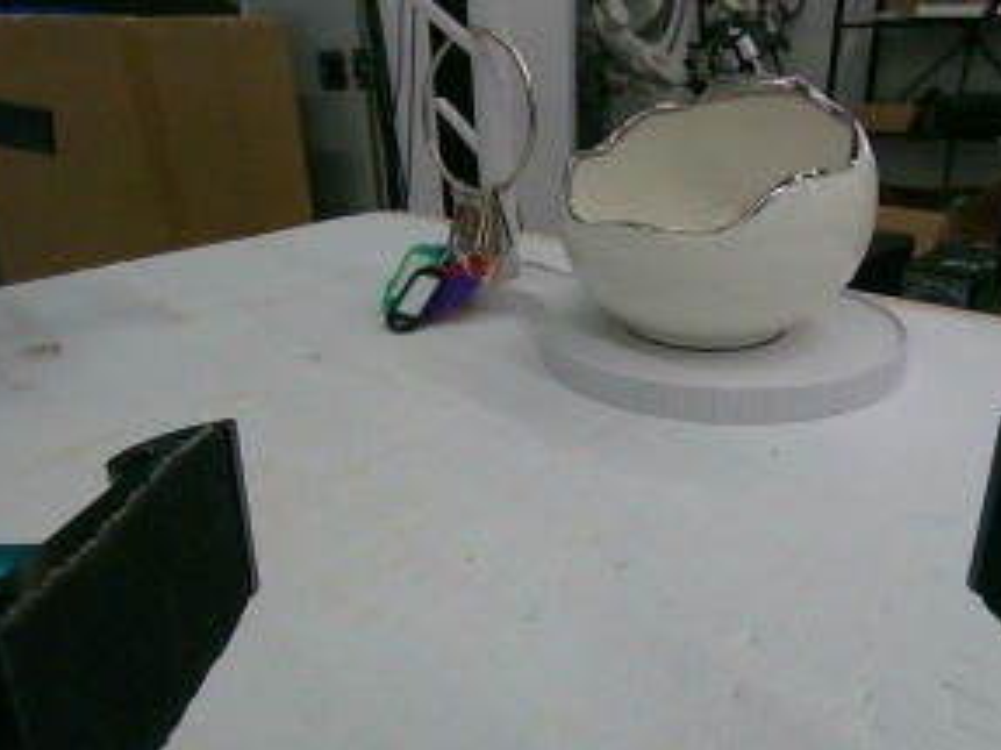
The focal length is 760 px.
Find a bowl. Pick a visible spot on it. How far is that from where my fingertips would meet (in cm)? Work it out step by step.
Where the fingertips would meet: at (588, 476), depth ≈ 11.2 cm
Bowl: at (723, 197), depth ≈ 37.2 cm
Ahead = object depth - fingertip depth = 37.2 - 11.2 = 26.0 cm
Right of the fingertips ≈ 8.8 cm
Down from the fingertips ≈ -11.8 cm
Straight-line distance = √(ahead² + right² + down²) = √(26.0² + 8.8² + (-11.8)²) = 29.9 cm
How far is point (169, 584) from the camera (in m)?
0.073
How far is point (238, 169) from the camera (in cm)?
186.9
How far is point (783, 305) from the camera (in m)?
0.303
